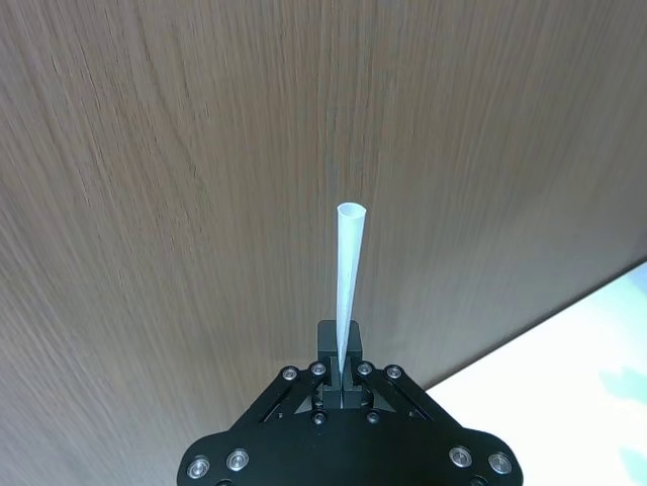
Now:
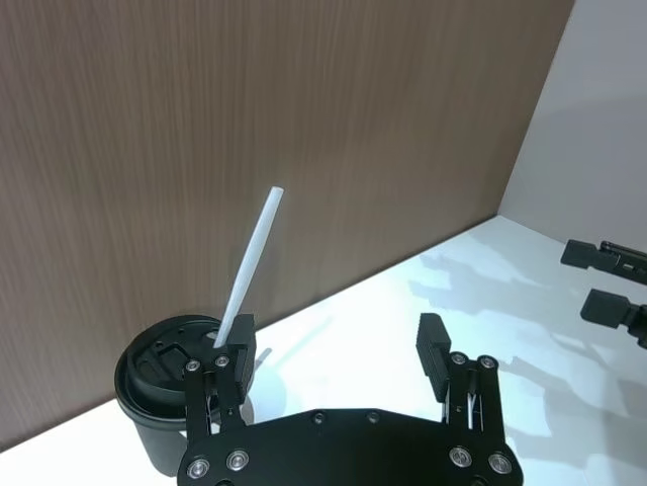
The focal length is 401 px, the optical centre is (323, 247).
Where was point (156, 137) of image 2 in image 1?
[267, 288]
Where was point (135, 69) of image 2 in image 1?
[247, 230]
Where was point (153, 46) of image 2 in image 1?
[267, 203]
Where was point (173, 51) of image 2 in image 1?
[289, 201]
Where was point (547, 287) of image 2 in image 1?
out of view
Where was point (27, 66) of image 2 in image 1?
[136, 259]
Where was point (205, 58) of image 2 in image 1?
[325, 198]
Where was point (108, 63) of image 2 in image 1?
[218, 233]
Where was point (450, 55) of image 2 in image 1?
[624, 110]
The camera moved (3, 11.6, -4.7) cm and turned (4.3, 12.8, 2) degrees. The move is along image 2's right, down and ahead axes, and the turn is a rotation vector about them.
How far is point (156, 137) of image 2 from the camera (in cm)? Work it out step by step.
In image 1: (267, 288)
Lens distortion: small
Corrected for the turn = (267, 288) rotated by (-4.3, -12.8, -2) degrees = (172, 326)
Shift in y = 326 - 137 = 189 px
Pixels from centre = 326 - 247 = 79 px
Depth = (focal length × move down - pixels from centre × move ahead) / shift = (401 × 11.6 - 79 × (-4.7)) / 189 = (4651.6 - (-371.3)) / 189 = 5022.9 / 189 = 26.6 cm
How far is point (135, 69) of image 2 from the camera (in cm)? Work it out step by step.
In image 1: (247, 230)
Lens distortion: small
Corrected for the turn = (247, 230) rotated by (-4.3, -12.8, -2) degrees = (148, 265)
Shift in y = 265 - 69 = 196 px
Pixels from centre = 265 - 247 = 18 px
Depth = (focal length × move down - pixels from centre × move ahead) / shift = (401 × 11.6 - 18 × (-4.7)) / 196 = (4651.6 - (-84.6)) / 196 = 4736.2 / 196 = 24.2 cm
